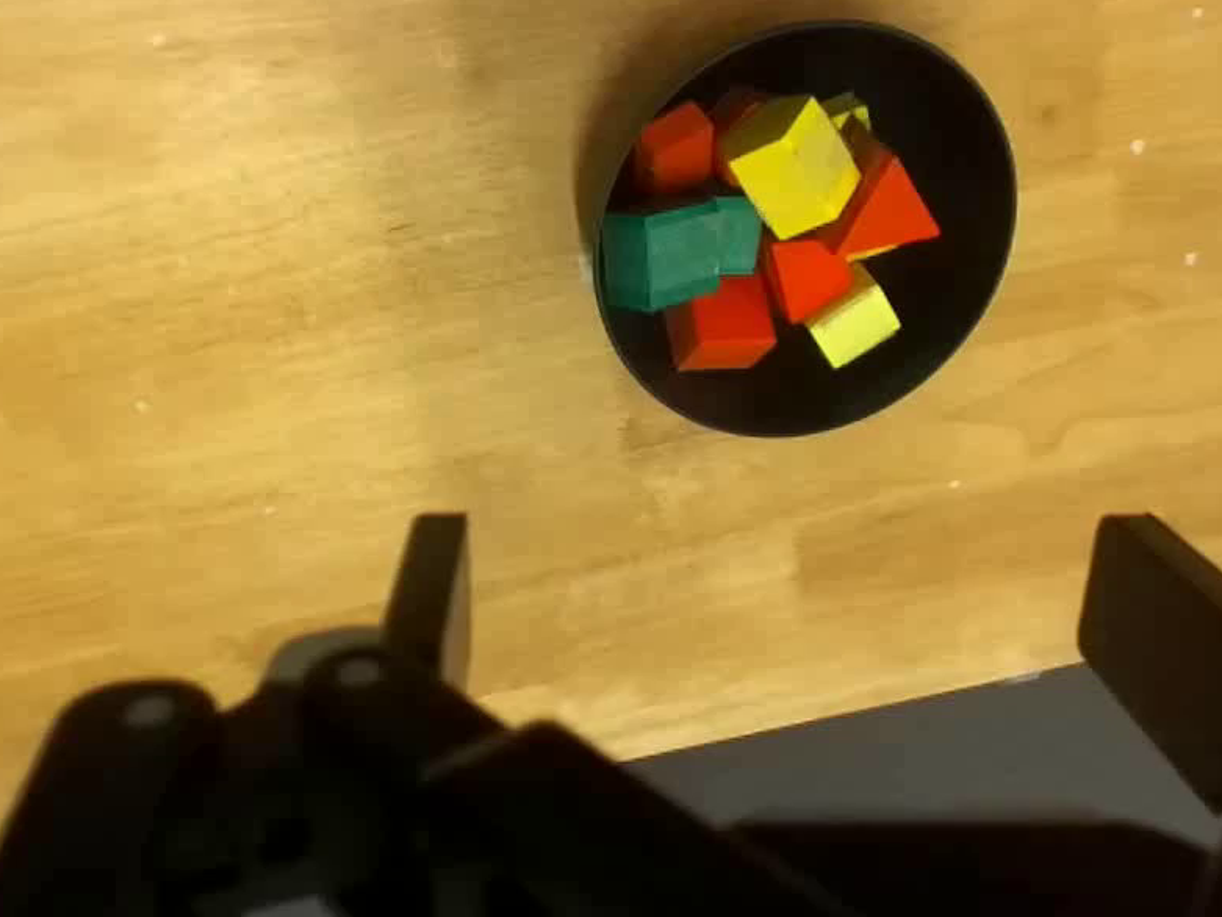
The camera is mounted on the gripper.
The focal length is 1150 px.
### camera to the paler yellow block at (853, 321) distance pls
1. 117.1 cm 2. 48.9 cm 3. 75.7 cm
2

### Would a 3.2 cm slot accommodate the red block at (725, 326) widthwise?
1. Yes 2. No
2

